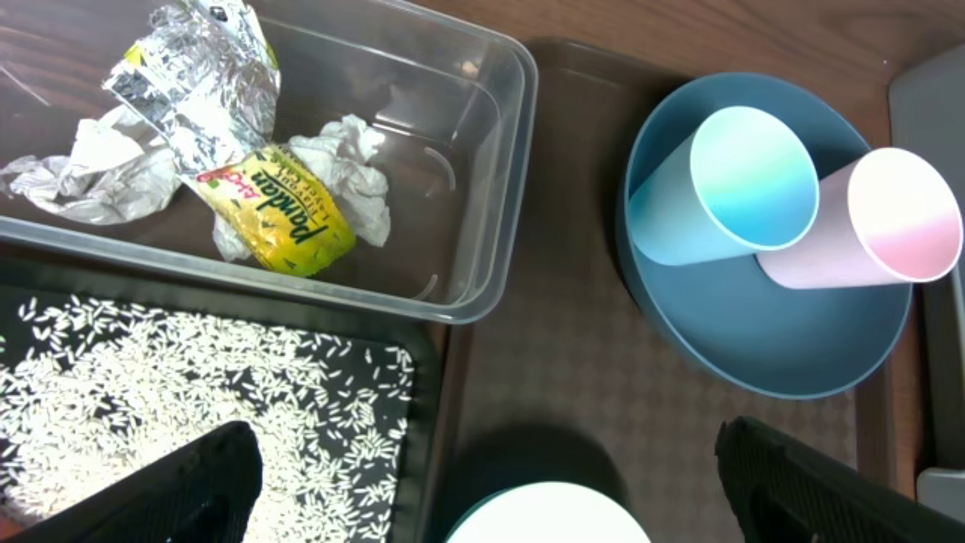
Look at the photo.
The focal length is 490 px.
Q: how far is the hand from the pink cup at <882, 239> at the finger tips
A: 315 mm
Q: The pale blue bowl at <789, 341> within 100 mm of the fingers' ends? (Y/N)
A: N
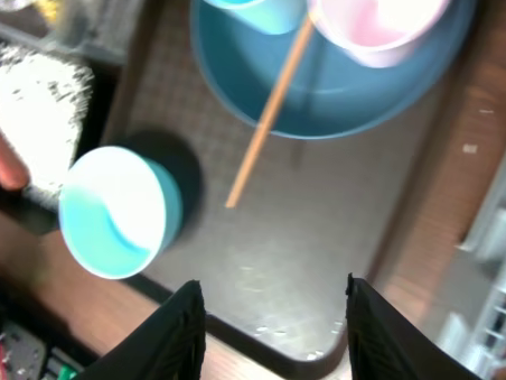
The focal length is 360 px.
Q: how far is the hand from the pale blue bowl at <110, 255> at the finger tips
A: 310 mm
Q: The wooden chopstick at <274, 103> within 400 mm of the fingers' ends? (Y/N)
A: Y
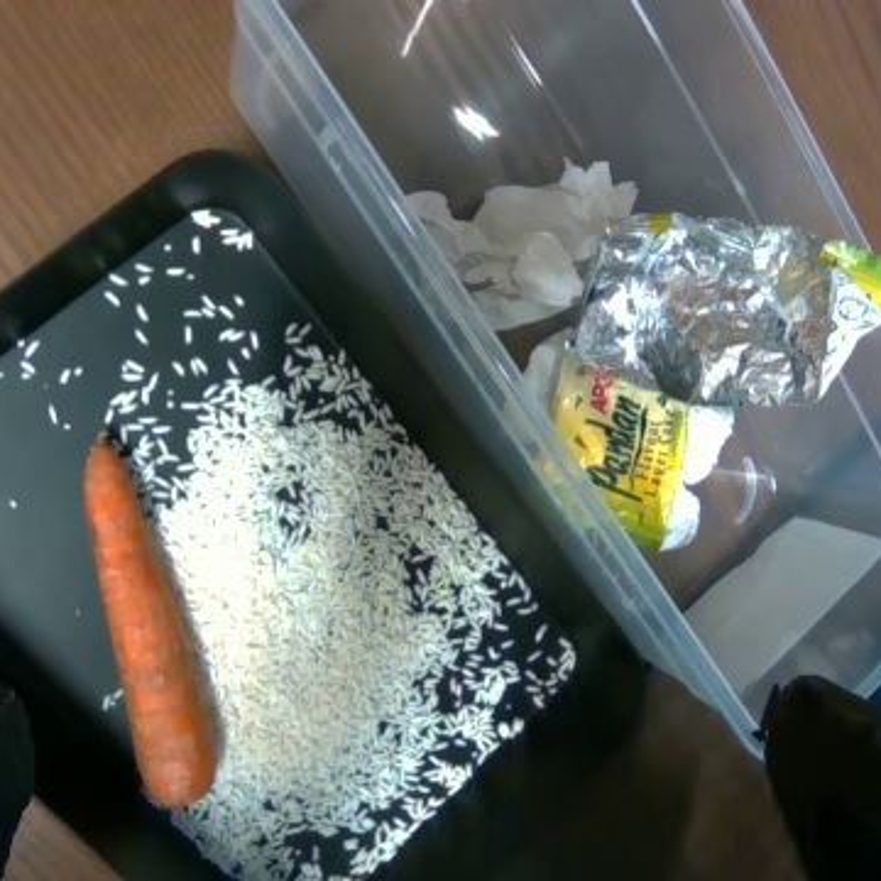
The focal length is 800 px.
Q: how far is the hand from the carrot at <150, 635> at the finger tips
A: 198 mm
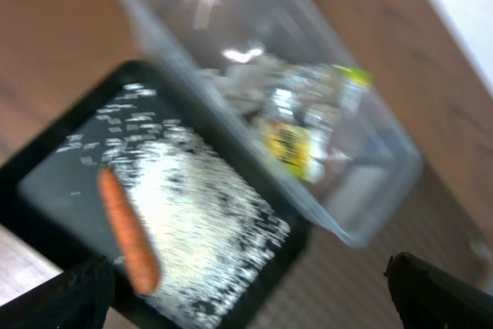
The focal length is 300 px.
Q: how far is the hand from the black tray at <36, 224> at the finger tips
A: 272 mm
